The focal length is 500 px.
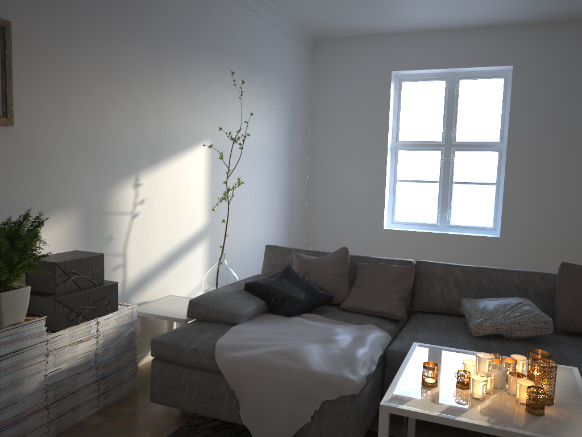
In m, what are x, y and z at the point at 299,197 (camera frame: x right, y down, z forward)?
(0.10, -0.33, 5.75)

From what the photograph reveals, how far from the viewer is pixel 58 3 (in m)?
2.53

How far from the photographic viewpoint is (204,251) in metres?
3.96

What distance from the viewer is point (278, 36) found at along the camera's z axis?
4.92 metres

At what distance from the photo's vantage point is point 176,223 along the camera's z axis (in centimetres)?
359

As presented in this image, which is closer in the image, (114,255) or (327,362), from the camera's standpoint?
(327,362)

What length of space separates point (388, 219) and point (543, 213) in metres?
1.60

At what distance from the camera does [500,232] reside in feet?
16.9

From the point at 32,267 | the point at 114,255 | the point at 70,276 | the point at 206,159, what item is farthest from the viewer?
the point at 206,159

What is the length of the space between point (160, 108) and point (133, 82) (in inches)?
11.4

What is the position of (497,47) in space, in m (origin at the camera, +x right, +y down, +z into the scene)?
(2.06, -1.78, 5.02)

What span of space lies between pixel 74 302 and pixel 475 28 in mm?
4589

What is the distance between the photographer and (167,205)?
3485mm

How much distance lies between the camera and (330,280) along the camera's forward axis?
3.27m

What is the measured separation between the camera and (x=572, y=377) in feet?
6.57

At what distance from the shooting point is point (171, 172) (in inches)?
138

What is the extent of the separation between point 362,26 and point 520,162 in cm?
210

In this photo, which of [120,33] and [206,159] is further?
[206,159]

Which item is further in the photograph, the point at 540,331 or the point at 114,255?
the point at 114,255

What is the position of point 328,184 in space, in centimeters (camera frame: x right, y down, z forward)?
(43, -48, 583)

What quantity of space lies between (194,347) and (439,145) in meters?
3.99

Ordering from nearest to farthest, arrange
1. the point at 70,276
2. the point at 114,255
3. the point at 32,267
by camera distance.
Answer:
1. the point at 32,267
2. the point at 70,276
3. the point at 114,255

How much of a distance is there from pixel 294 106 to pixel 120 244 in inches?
115
